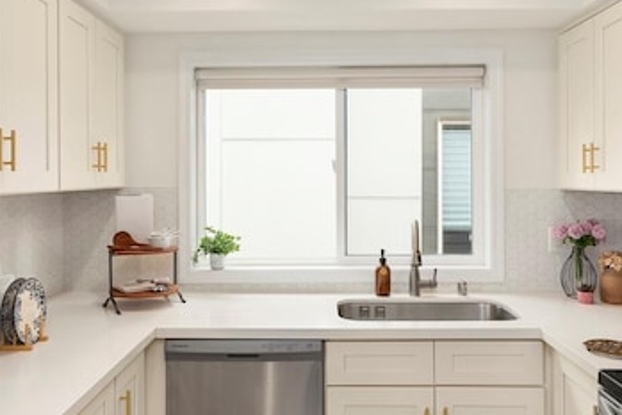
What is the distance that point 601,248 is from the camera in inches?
128

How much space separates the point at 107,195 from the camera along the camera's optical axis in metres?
3.36

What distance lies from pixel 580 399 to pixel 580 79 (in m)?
1.48

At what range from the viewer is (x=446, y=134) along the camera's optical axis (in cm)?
352

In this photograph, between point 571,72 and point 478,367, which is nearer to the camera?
point 478,367

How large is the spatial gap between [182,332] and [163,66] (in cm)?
144

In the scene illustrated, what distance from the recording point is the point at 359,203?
3532mm

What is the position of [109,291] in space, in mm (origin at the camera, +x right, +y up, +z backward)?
(-924, -387, -3059)

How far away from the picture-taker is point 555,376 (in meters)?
2.47

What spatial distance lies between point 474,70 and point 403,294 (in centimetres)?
114

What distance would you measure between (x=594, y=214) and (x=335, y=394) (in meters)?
1.63

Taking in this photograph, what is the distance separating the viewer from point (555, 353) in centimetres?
247

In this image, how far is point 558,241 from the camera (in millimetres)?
3264

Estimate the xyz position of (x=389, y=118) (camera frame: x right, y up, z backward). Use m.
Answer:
(0.40, 0.45, -3.54)

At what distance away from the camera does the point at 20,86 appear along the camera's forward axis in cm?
214

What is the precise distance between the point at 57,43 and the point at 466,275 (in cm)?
207

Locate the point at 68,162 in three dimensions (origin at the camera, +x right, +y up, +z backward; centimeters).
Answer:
(-91, 16, -254)

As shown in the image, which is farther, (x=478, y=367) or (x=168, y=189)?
(x=168, y=189)

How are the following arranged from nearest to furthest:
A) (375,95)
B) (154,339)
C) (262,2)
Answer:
(154,339)
(262,2)
(375,95)

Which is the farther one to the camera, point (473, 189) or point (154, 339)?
point (473, 189)

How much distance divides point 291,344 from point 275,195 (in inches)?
47.2

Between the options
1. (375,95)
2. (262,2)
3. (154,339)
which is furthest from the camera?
(375,95)

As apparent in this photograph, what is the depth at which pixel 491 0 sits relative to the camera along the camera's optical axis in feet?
9.74
